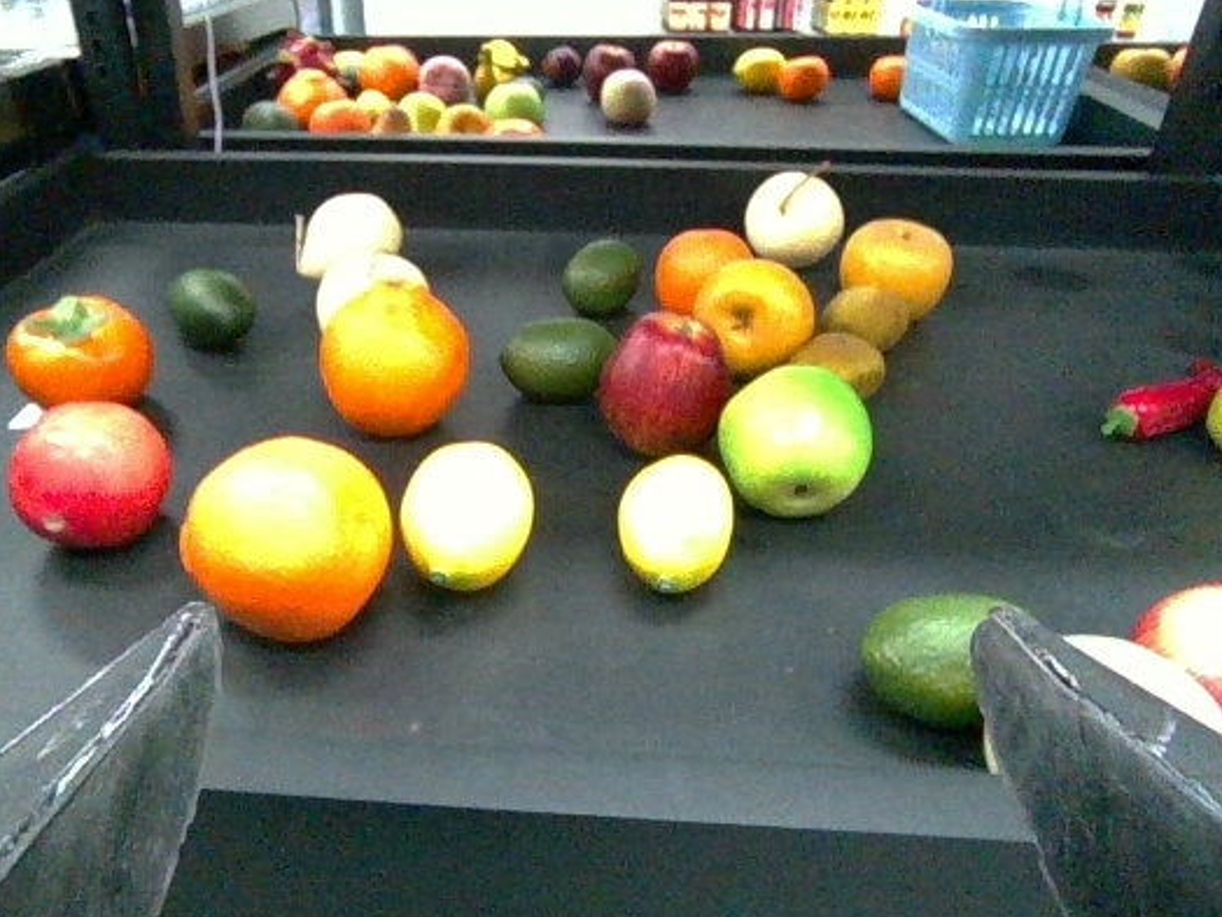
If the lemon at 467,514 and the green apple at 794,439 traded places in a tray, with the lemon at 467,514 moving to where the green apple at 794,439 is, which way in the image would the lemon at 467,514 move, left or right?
right

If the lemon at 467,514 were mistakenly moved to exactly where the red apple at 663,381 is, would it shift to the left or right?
right

